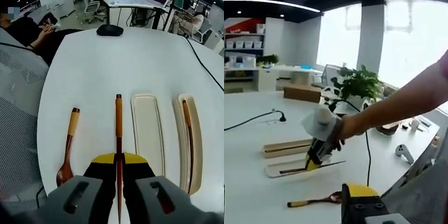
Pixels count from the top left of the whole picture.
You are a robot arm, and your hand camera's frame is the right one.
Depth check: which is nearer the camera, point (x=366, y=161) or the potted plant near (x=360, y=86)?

Point (x=366, y=161) is nearer the lens.

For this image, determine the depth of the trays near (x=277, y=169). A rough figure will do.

Looks like 42 cm.

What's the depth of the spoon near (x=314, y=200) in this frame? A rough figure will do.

Looks like 35 cm.

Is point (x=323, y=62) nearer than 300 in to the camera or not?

Yep.

